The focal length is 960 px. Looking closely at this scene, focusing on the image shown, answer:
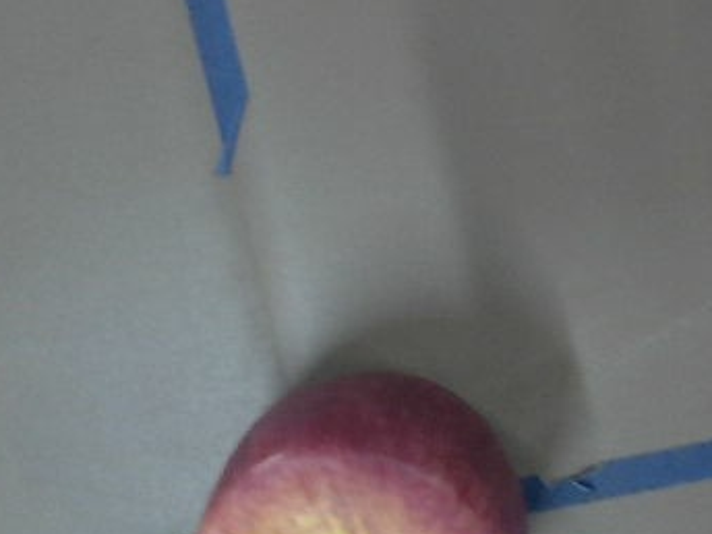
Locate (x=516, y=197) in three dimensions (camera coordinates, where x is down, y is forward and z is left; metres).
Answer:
(-0.017, 0.238, -0.040)

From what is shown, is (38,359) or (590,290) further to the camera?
(38,359)

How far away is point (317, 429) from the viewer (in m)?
0.201

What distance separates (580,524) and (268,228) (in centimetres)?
11.1

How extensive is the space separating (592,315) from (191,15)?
0.126 meters

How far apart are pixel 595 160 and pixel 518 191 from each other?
2.0 cm

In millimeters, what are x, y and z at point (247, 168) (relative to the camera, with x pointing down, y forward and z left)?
(-25, 246, 28)

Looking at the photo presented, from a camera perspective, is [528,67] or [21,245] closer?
[528,67]

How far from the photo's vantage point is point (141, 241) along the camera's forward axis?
0.253 metres

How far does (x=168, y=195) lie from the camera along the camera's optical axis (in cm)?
25.0

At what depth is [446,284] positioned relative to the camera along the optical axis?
0.244 meters

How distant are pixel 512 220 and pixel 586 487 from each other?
72mm

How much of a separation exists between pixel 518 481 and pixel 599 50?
0.358 feet

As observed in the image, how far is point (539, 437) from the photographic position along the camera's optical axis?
24.7cm

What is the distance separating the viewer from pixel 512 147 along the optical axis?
236 millimetres

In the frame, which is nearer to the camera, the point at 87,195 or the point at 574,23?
the point at 574,23

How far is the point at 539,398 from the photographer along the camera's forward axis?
0.245 metres

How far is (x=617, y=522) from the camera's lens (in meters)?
0.247

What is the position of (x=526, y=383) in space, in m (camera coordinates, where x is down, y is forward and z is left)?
(0.030, 0.245, -0.044)

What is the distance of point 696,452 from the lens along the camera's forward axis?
241 mm
